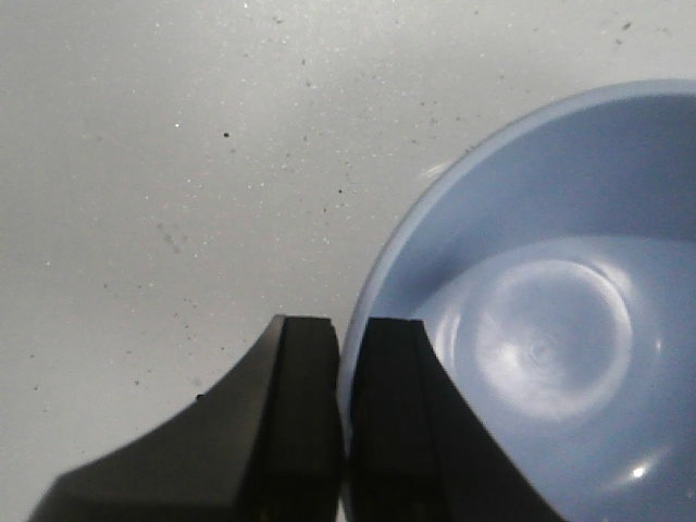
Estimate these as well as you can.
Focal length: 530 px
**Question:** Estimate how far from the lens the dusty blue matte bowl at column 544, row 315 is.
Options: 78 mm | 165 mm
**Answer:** 165 mm

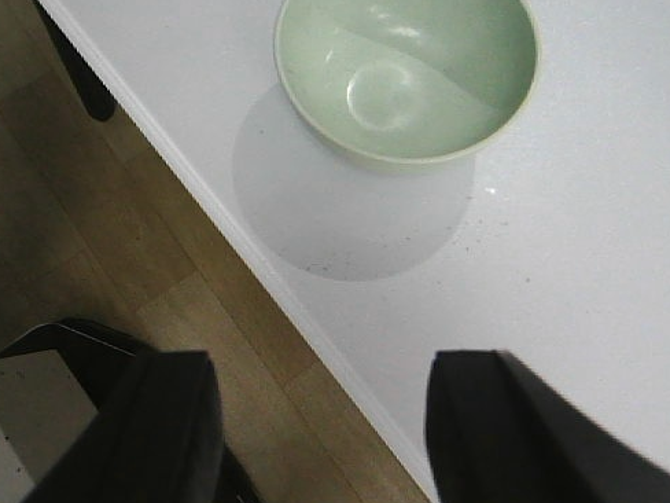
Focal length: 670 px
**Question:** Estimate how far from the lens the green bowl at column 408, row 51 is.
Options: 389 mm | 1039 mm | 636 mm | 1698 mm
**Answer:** 389 mm

